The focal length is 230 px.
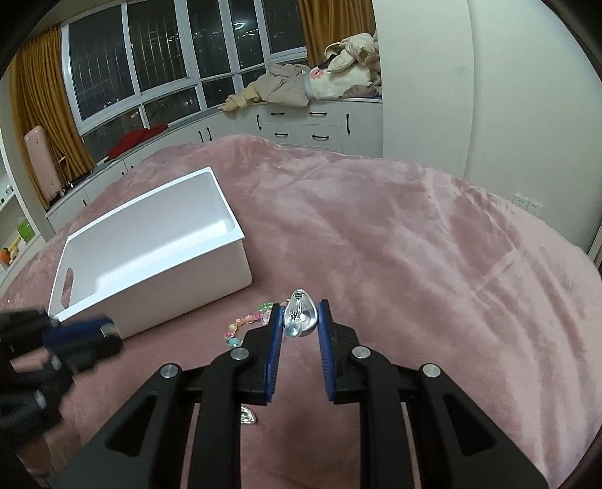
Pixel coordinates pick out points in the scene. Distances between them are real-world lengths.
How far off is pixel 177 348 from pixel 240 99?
193.4 cm

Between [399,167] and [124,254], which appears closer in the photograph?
[124,254]

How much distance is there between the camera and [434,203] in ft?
1.014

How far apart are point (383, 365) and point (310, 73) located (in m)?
1.586

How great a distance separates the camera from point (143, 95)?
4.717ft

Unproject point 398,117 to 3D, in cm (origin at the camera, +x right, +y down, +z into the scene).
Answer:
(40.1, -54.9, 78.2)

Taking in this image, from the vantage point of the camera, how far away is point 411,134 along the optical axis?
795 mm

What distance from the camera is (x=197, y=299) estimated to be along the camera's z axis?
25.5 centimetres

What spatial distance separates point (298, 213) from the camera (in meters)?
0.358

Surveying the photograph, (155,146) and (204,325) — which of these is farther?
(155,146)

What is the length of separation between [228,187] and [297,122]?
1293 mm

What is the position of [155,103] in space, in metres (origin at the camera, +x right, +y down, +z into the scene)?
(-1.445, -1.452, 1.601)

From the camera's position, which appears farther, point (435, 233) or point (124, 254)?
point (124, 254)

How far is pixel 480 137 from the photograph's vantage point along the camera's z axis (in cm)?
63.0

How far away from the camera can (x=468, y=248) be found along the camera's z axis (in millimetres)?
241

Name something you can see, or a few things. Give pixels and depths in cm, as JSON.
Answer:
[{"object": "silver teardrop pendant", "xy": [300, 318], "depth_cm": 11.9}, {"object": "pink blanket", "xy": [414, 244], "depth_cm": 25.6}]

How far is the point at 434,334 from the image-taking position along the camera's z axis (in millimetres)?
179
